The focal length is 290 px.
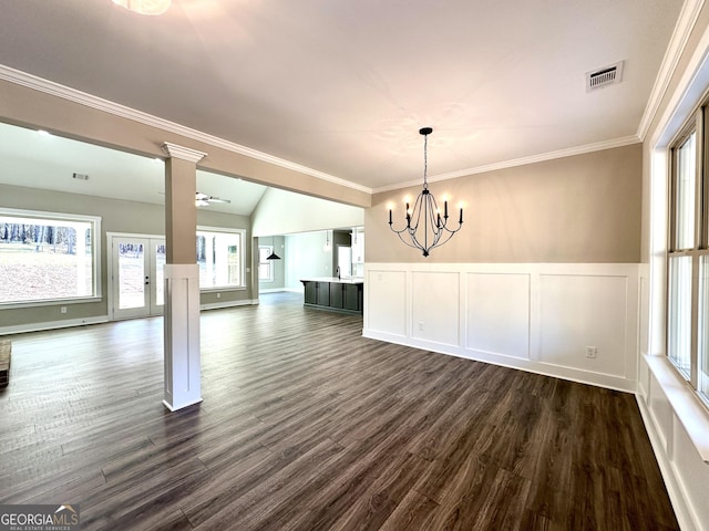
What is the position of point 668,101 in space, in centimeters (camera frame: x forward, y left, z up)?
(198, -215, 112)

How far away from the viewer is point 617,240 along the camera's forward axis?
3211mm

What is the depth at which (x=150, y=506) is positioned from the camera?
170 centimetres

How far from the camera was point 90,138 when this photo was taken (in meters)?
2.36

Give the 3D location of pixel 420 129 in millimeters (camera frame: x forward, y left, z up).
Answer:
(2873, -653, 1344)

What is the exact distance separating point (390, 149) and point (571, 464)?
10.7ft

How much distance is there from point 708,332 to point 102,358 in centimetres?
628

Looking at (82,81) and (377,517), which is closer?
(377,517)

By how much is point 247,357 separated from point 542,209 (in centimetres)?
453

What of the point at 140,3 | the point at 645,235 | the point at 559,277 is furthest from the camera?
the point at 559,277

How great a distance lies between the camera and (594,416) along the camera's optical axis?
8.74 ft

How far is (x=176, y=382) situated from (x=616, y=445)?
149 inches

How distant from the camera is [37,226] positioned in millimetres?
6039

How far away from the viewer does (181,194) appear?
112 inches

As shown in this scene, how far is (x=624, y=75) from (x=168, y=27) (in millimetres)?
2953

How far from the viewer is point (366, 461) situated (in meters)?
2.08

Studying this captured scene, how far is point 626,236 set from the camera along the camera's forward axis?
3156 mm

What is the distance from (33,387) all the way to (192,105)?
141 inches

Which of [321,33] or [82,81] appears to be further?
[82,81]

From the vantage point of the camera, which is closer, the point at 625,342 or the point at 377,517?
the point at 377,517

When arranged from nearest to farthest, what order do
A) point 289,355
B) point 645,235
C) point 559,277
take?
point 645,235 → point 559,277 → point 289,355

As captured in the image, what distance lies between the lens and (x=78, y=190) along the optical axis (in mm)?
6363

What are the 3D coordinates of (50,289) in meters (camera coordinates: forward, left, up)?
(6.18, 6.48, -0.51)
